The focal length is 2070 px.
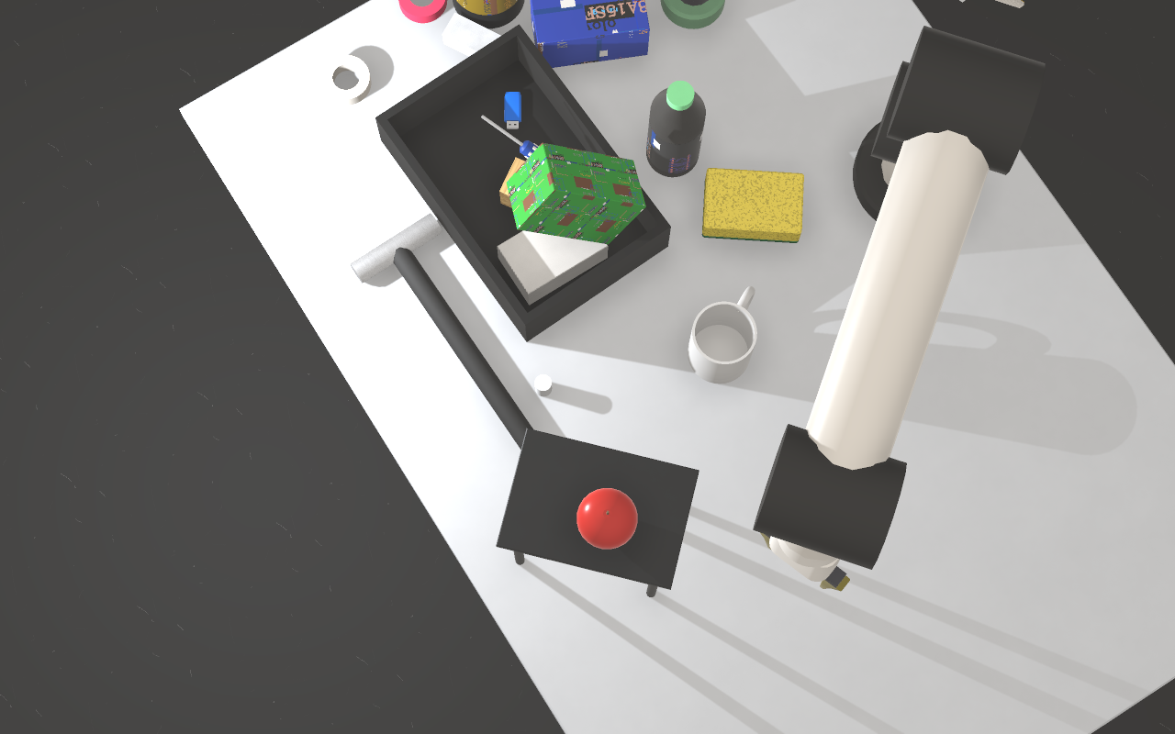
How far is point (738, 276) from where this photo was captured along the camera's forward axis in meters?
2.392

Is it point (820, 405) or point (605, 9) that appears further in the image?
point (605, 9)

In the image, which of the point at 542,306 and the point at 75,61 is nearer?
the point at 542,306

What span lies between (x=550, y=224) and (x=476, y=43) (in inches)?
11.00

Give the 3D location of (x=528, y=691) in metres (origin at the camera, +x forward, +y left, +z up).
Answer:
(3.056, 0.088, -0.480)

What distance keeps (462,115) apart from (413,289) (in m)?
0.225

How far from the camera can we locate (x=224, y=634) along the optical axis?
3.074m

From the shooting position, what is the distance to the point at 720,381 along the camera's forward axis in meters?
2.349

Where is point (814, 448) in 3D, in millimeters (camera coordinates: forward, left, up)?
(1922, -211, -76)

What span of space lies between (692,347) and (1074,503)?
1.533 ft

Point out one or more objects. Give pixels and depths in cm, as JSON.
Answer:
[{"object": "sponge", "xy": [753, 205], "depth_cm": 237.2}, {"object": "box", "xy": [547, 261], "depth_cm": 234.3}]

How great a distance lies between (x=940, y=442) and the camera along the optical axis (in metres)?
2.346

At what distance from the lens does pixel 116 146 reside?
10.698 ft

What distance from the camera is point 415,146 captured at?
7.958ft

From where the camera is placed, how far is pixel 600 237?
233.4 centimetres

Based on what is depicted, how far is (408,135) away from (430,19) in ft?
0.481

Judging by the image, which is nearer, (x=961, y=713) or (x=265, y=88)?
(x=961, y=713)

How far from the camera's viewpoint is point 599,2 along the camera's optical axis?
2.392m
